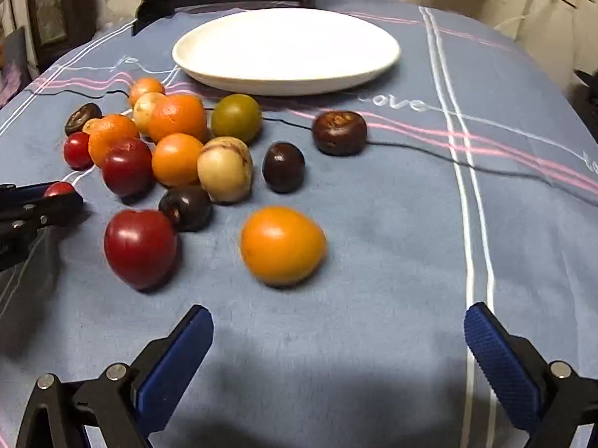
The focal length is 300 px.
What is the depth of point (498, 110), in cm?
27.3
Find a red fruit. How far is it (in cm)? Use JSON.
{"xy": [139, 244], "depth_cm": 12.1}
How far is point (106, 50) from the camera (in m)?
0.349
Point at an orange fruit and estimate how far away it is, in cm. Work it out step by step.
Pixel: (282, 246)
Endpoints: (245, 222), (314, 270)
Size in pixels = √((314 - 245)² + (270 - 222)²) = 84 px
Real size ≈ 4.0 cm
Depth = focal length · real size / size in pixels = 300 · 4.0 / 84 = 14.3 cm
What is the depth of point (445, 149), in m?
0.224
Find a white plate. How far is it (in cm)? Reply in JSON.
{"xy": [276, 51], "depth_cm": 32.0}
